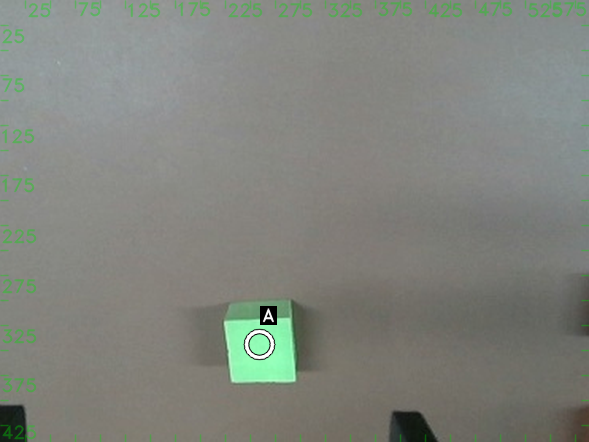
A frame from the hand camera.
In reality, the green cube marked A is 6.2 cm wide.
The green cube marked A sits 54.9 cm from the camera.
